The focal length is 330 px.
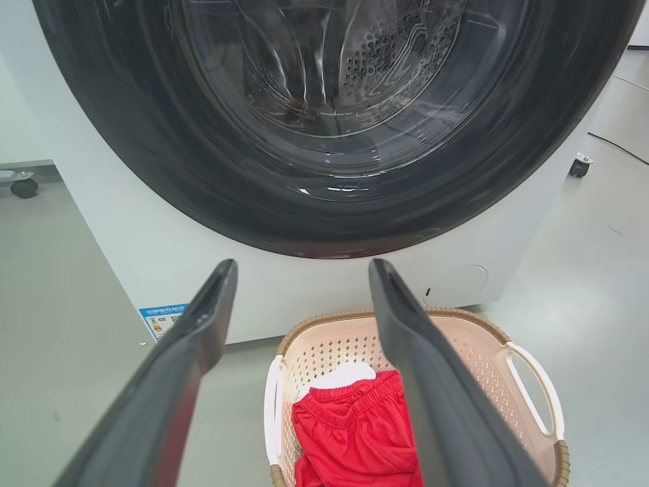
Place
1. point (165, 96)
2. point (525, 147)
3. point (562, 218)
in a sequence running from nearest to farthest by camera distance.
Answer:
point (165, 96)
point (525, 147)
point (562, 218)

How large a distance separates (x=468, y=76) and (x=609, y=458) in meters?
0.581

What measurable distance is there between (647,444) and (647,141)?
4.407ft

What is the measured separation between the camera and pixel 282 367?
1.282 feet

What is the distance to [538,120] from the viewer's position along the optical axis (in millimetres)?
362

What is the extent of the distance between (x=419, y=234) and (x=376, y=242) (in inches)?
2.06

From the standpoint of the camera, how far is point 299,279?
0.456 metres

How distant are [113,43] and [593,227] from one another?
1161 mm

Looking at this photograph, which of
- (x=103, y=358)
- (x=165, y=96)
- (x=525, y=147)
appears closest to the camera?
(x=165, y=96)

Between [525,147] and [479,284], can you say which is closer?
[525,147]

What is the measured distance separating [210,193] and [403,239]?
0.741 ft

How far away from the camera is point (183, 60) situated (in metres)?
0.258

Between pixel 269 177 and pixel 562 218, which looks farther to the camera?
pixel 562 218

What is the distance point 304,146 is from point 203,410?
0.405 meters

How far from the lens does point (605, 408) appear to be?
0.539m

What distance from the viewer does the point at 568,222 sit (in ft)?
3.139

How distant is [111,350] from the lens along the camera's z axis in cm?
53.7

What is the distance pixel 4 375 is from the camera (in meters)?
0.478

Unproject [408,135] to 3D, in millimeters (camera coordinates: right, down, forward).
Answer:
(96, -123, 388)

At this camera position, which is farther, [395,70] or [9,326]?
[9,326]

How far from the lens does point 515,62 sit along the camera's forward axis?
34.6 centimetres

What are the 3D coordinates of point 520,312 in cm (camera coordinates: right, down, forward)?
(40.2, 14.3, 68.5)

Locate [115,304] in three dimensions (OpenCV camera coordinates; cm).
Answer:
(-41.3, 11.9, 61.4)
